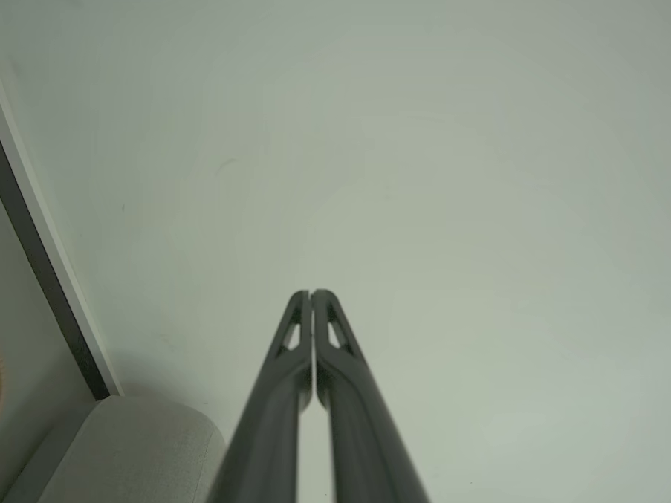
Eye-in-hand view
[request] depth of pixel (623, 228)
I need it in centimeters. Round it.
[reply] 61 centimeters
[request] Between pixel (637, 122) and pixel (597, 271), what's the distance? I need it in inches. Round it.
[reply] 10 inches
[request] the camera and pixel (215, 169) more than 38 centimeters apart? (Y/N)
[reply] Y
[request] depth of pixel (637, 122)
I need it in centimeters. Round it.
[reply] 53 centimeters
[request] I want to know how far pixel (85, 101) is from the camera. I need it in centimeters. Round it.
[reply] 48 centimeters
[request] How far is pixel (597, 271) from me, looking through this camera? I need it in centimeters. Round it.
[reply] 65 centimeters
